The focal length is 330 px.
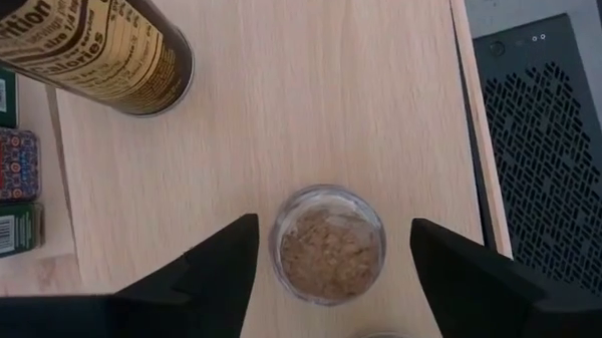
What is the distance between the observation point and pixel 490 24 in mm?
487

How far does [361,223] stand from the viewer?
3.82 inches

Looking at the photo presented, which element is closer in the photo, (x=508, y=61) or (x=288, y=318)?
(x=288, y=318)

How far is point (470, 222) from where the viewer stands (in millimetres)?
153

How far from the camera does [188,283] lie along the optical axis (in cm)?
6.2

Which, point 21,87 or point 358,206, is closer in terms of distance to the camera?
point 358,206

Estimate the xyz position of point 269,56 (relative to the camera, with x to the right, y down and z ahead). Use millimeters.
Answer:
(-15, -54, 158)

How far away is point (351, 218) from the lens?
9.8cm

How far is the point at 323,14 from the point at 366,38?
2.4 cm

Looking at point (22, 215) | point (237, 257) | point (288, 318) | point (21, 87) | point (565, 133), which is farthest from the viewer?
point (565, 133)

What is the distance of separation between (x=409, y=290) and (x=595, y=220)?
1.673 feet

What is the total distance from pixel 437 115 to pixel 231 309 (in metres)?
0.128

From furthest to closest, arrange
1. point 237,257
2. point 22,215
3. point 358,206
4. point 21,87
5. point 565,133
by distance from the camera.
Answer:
point 565,133, point 21,87, point 22,215, point 358,206, point 237,257

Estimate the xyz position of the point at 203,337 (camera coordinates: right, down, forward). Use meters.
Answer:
(-0.019, 0.033, 0.062)

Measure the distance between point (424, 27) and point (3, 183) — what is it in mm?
334

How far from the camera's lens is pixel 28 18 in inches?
2.90

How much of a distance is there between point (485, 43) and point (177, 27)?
485mm

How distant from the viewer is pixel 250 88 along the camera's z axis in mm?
157

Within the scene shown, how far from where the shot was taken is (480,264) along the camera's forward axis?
0.233 feet

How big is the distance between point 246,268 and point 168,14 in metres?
0.133

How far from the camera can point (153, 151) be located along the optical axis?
15.7 cm

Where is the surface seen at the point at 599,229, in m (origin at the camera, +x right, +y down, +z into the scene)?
(0.451, 0.091, 0.476)
